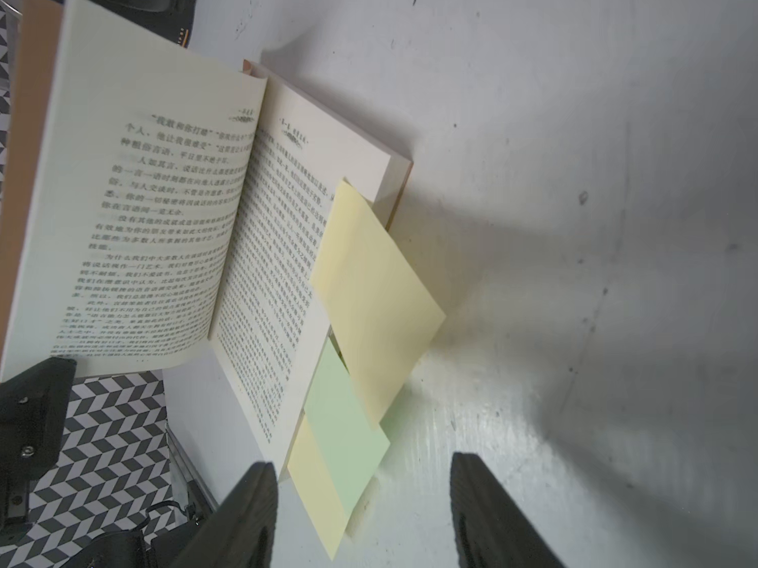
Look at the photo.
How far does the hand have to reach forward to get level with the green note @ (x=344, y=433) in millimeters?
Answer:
52
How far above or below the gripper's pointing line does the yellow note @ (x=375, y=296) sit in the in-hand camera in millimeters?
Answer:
up 22
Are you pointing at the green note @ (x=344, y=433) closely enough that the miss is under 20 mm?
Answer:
No
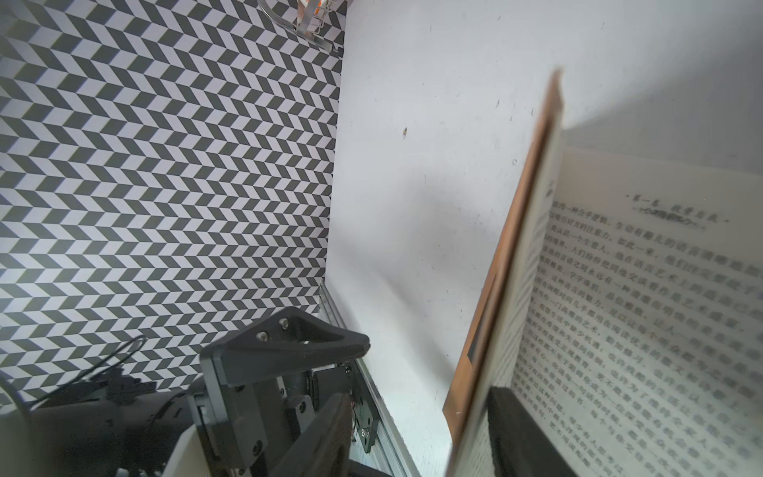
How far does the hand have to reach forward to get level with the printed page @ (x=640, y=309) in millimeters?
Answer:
33
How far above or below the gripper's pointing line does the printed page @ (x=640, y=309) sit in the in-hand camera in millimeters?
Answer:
up 11
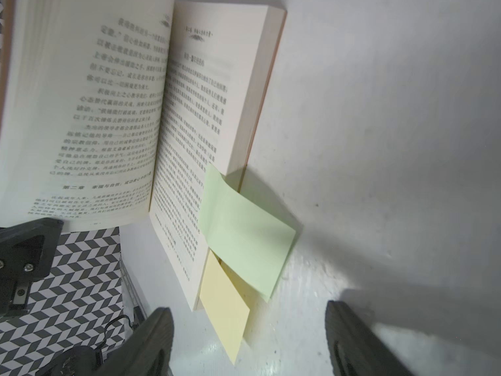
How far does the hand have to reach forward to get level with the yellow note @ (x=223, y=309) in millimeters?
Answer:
43
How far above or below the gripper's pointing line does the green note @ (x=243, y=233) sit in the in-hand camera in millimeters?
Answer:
up 3
